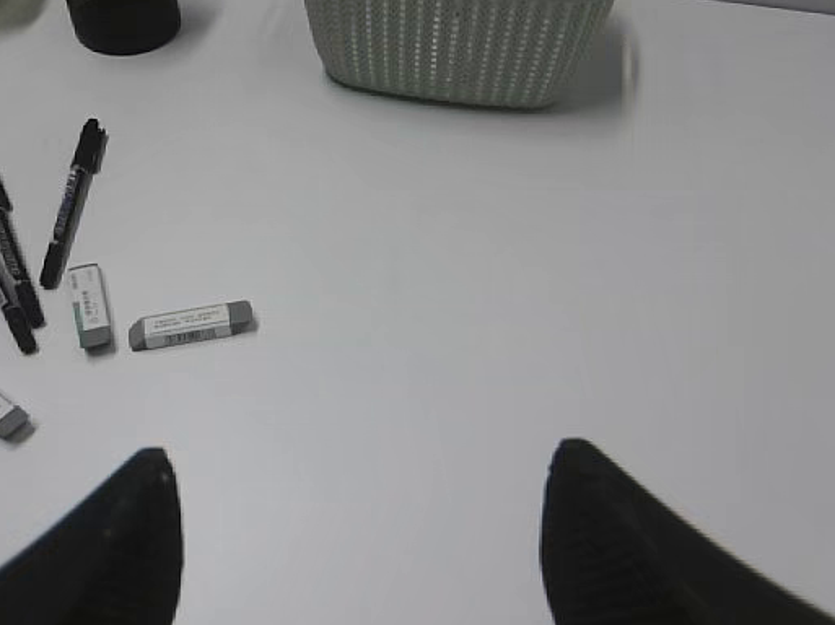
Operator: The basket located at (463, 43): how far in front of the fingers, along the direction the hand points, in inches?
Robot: 16.8 inches
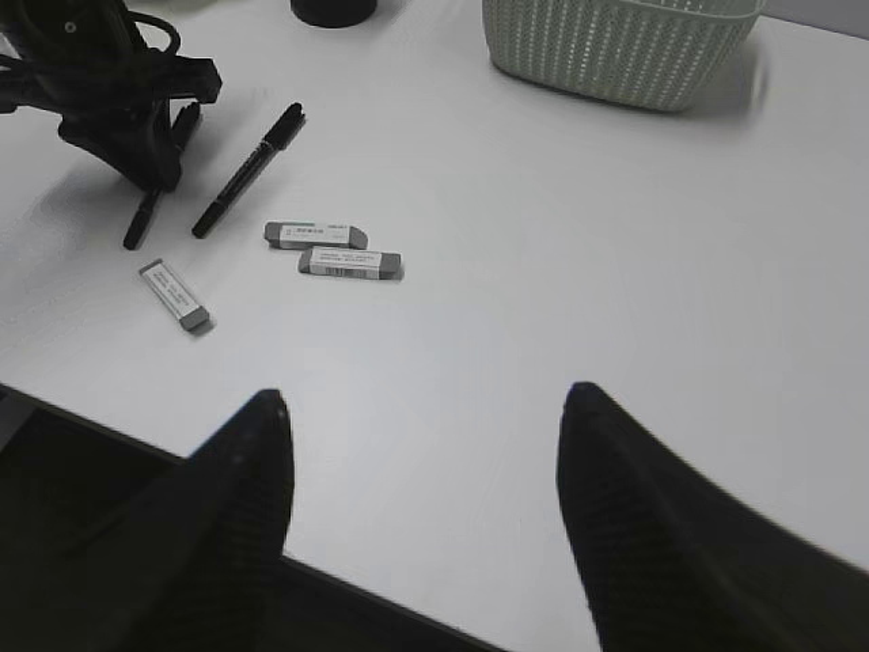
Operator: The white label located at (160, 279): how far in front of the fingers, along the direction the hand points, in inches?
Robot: 10.5 inches
